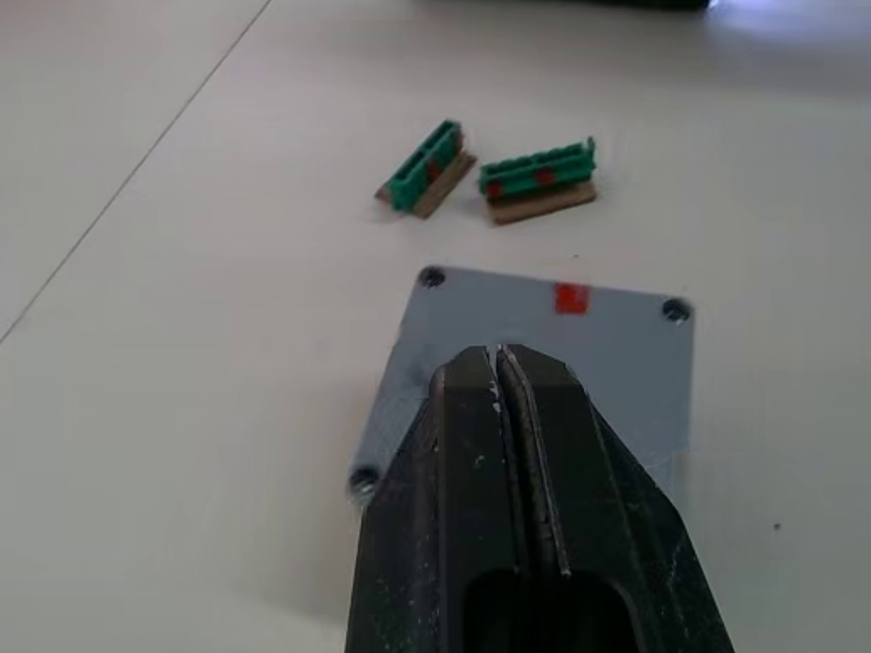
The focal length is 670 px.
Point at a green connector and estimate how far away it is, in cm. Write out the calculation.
Pixel: (569, 164)
Endpoints: (479, 187), (593, 157)
Span in the image = √((593 - 479)² + (187 - 157)²) = 118 px
Real span ≈ 4.7 cm
Distance from the camera = focal length · real span / span in the image = 670 · 4.7 / 118 = 26.7 cm
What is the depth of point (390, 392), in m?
0.170
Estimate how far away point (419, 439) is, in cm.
7.1
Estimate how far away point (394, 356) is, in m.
0.177
